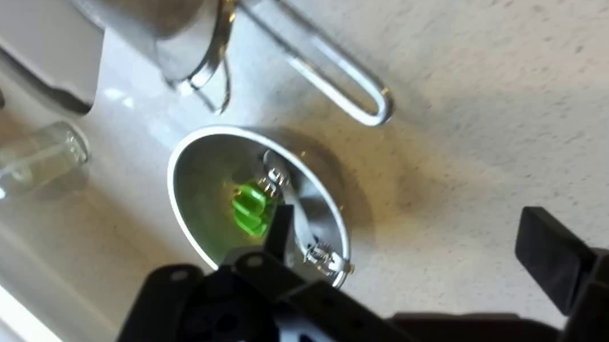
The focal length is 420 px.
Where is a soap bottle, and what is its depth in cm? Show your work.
Position in the image: (28, 159)
Edges: (12, 141), (30, 191)
Span in the image = sqrt((30 - 12)**2 + (191 - 141)**2) = 53 px
Actual span ~ 6.7 cm
Distance from the camera = focal length * actual span / span in the image = 420 * 6.7 / 53 = 53.1 cm
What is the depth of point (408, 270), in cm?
42.6
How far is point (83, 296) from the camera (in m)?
0.573
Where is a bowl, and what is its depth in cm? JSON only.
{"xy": [201, 176], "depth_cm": 43.0}
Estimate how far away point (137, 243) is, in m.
0.655
